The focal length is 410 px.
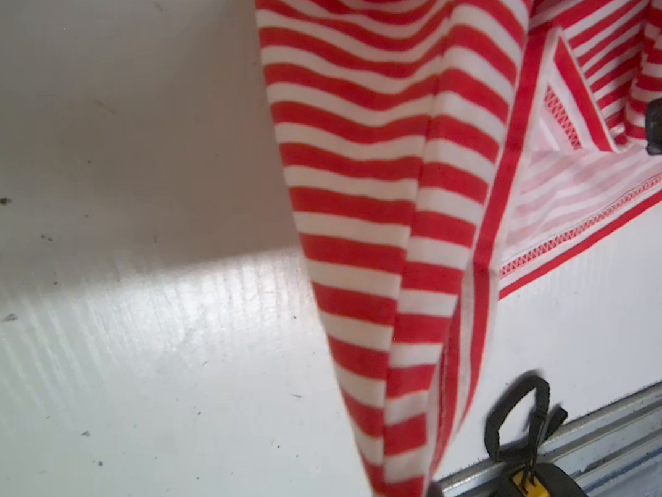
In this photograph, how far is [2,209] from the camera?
0.13 meters

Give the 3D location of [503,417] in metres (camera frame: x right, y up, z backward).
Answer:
(0.095, -0.087, -0.210)

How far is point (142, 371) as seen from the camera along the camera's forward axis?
6.27 inches

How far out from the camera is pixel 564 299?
200 millimetres

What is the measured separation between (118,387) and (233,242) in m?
0.06

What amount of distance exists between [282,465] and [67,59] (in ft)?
0.52

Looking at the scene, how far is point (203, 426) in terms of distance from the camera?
173mm

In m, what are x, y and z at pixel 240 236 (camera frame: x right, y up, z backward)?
(-0.029, 0.003, -0.152)

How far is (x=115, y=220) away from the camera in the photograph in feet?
0.46

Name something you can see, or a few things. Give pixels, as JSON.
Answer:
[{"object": "cloth", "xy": [380, 159]}]

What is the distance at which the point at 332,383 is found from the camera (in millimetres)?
181

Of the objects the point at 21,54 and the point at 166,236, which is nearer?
the point at 21,54

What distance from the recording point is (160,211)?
0.471 ft

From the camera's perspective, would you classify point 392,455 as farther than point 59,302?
No

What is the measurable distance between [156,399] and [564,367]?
205 mm

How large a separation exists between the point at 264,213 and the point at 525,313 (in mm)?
136

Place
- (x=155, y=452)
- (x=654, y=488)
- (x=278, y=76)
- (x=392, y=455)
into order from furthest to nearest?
(x=654, y=488)
(x=155, y=452)
(x=278, y=76)
(x=392, y=455)

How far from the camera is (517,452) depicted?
0.23 metres
